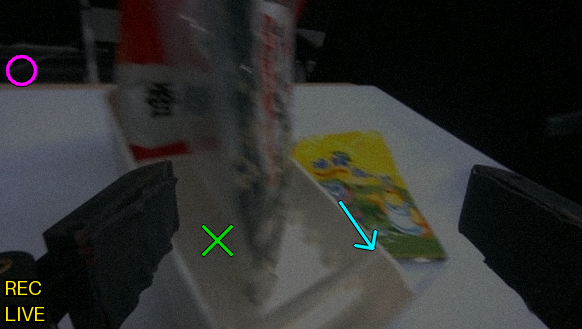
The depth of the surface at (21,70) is 145.3 cm.
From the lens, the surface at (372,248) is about 21.9 cm away.
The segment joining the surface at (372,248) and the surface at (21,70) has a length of 192.6 cm.
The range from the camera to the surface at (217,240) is 24.0 cm.
